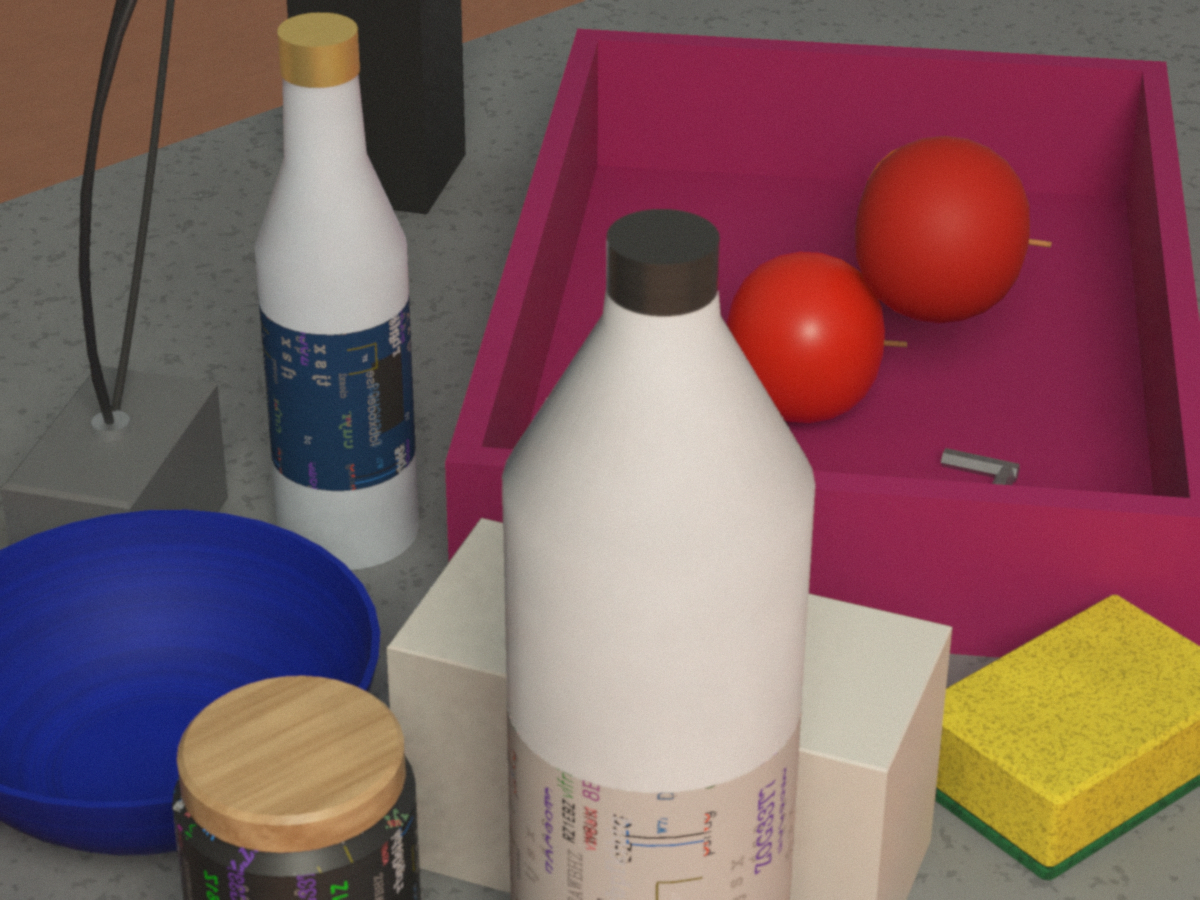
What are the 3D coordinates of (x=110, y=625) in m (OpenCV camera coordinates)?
(-0.191, 0.068, 1.019)

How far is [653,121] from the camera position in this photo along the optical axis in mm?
1360

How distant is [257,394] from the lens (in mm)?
1198

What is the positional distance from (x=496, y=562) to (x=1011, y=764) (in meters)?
0.196

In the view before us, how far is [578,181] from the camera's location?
1.296m

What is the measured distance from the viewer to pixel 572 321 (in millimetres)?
1247

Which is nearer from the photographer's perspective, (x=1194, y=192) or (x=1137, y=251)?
(x=1137, y=251)

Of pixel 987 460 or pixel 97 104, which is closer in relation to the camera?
pixel 97 104

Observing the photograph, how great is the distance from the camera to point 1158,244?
118.0 centimetres

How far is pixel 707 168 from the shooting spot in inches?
54.00

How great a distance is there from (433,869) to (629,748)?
224mm

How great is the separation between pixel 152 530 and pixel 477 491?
0.128 meters

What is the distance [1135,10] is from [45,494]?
2.617ft

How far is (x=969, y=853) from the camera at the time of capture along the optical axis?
37.28 inches

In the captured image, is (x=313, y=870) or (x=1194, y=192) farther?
(x=1194, y=192)

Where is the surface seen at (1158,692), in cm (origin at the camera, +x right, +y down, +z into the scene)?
(20.6, 8.9, 96.1)

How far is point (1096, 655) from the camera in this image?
97.9 centimetres
